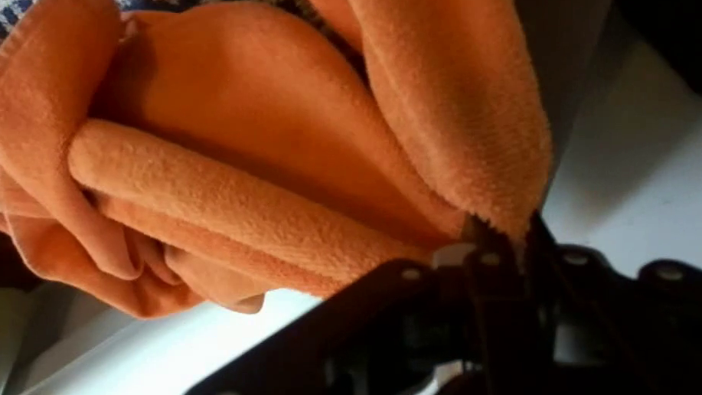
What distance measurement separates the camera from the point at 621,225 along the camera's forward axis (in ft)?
2.117

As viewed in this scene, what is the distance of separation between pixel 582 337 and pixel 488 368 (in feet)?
0.107

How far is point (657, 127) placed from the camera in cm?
68.6

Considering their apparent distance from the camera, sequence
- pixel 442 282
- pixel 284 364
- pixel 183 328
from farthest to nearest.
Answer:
pixel 183 328, pixel 442 282, pixel 284 364

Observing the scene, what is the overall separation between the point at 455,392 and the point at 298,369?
26 millimetres

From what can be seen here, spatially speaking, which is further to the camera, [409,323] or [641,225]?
[641,225]

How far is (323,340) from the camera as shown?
0.100m

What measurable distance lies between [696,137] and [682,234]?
0.453ft

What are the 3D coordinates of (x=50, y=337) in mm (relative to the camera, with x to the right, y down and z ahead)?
(-640, 300, 1272)

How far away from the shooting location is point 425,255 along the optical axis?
0.557 ft

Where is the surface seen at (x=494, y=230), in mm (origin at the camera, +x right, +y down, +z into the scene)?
(38, 9, 145)

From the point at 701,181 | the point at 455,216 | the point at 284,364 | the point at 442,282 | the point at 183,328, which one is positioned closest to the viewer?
the point at 284,364

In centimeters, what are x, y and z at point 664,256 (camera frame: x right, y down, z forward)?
(34.4, 6.5, 59.6)

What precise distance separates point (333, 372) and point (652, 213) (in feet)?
2.094

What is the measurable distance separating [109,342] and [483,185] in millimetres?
1086

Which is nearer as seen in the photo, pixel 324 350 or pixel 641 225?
pixel 324 350

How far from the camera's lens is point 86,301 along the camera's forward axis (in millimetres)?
1284

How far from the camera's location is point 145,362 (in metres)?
0.988

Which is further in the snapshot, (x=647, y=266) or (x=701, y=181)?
(x=701, y=181)

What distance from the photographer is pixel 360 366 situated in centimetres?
10.7

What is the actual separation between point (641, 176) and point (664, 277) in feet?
2.028

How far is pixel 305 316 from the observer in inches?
4.27

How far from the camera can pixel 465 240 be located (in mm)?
147
